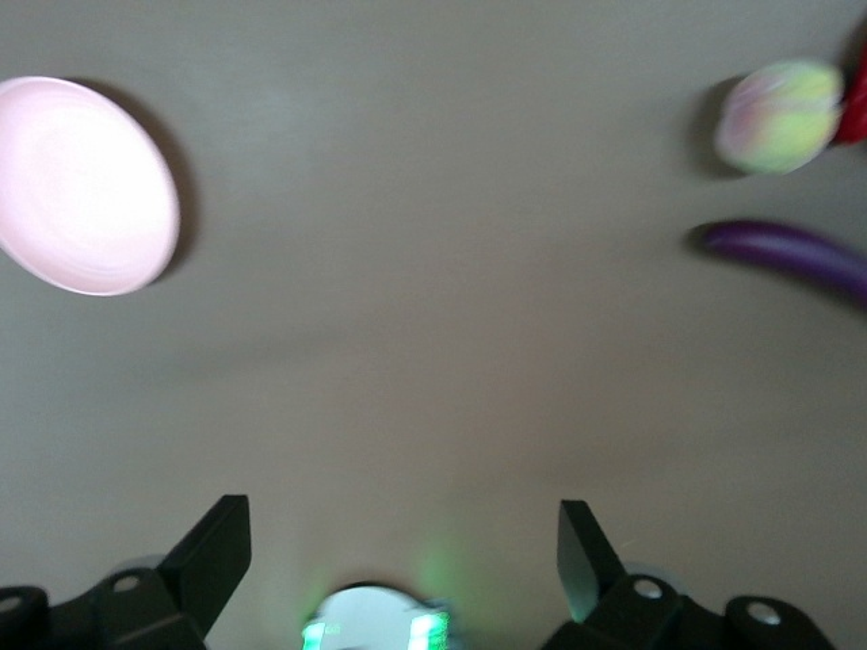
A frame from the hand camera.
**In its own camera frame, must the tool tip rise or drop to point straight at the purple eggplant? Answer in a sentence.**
As shown by the wrist cam, the gripper reaches the purple eggplant in aim by moving up.

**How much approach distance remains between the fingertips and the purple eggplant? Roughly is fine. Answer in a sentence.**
Depth-wise, along the approach, the purple eggplant lies in front of the fingers by 284 mm.

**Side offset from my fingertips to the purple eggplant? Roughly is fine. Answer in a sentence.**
Seen from the wrist camera, the purple eggplant is offset from the fingertips by 316 mm right.

